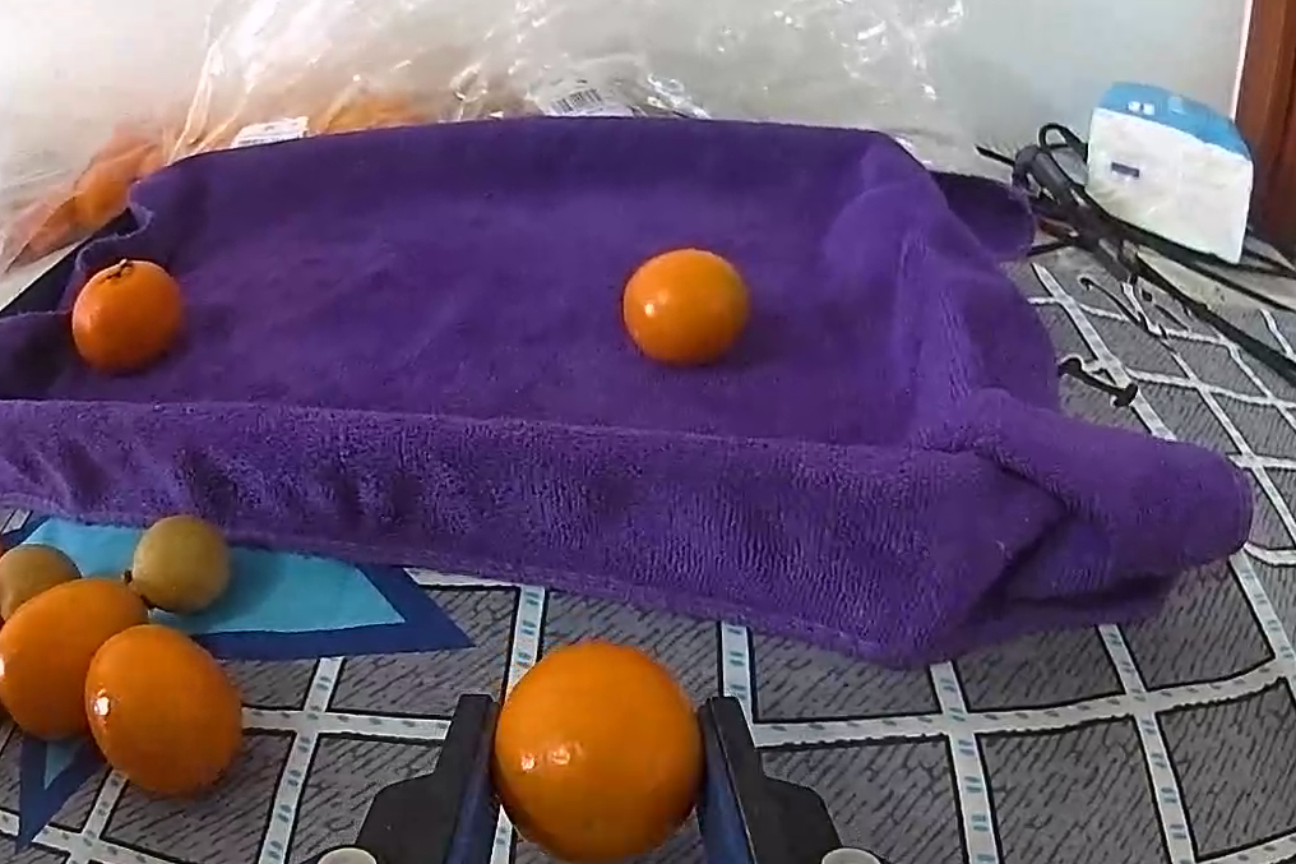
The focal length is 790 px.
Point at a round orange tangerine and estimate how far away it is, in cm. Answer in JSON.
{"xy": [600, 768], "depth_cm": 9.8}
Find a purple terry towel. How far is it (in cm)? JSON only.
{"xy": [533, 366], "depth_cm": 22.1}
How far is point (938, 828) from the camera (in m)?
0.121
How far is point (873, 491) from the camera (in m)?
0.135
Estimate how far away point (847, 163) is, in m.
0.271
